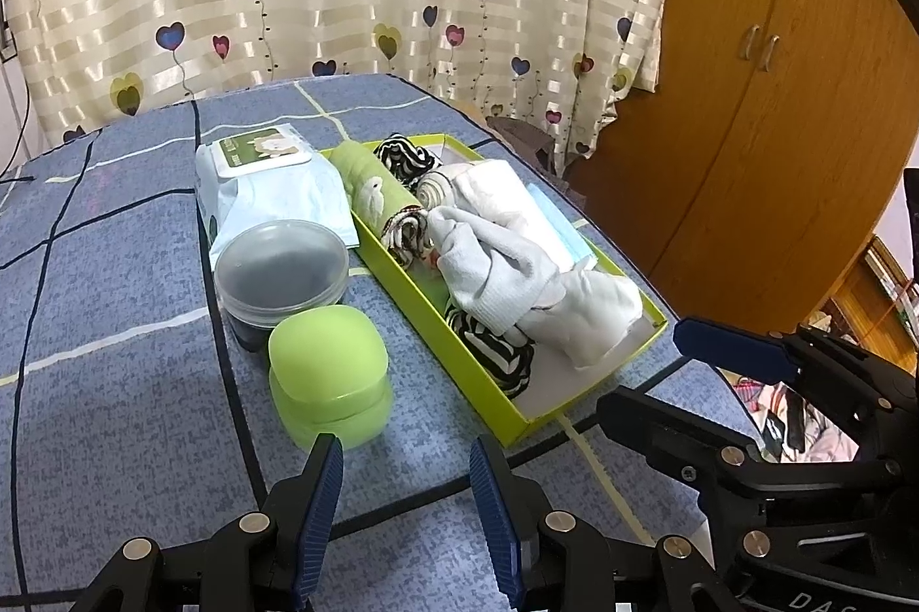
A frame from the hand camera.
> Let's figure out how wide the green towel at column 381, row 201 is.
36 millimeters
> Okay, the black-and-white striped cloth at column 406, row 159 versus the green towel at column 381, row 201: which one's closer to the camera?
the green towel
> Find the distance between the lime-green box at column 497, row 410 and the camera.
198 millimeters
